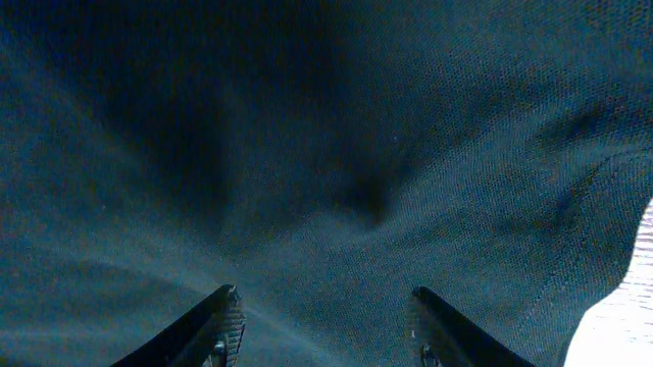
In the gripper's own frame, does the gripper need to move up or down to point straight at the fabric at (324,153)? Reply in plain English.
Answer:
To aim directly at the fabric at (324,153), the end effector must shift, in its own frame, up.
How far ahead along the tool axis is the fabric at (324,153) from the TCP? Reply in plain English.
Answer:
Along the tool axis, the fabric at (324,153) sits beyond the tool tip by 37mm.
